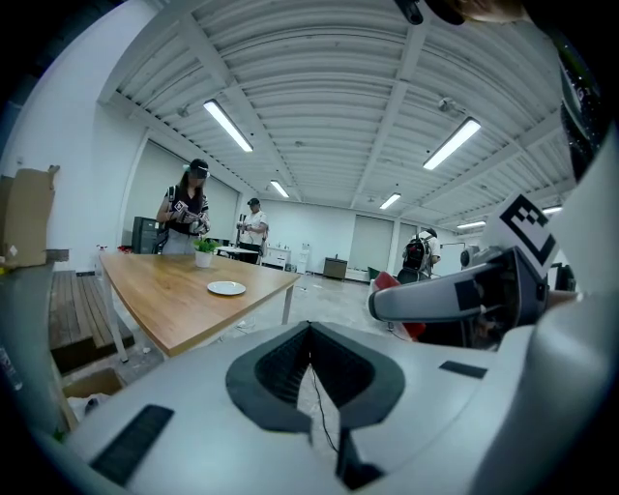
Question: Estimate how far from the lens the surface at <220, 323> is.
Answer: Relative to the camera, the surface at <220, 323> sits at a depth of 32.2 cm.

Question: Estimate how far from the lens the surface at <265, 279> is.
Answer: Relative to the camera, the surface at <265, 279> sits at a depth of 82.4 cm.

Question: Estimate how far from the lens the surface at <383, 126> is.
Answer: Relative to the camera, the surface at <383, 126> sits at a depth of 150.3 cm.

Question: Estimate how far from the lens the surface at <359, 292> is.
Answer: Relative to the camera, the surface at <359, 292> sits at a depth of 382.9 cm.

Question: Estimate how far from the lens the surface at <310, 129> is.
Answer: Relative to the camera, the surface at <310, 129> sits at a depth of 201.9 cm.

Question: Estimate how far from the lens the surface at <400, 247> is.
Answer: Relative to the camera, the surface at <400, 247> sits at a depth of 476.7 cm.

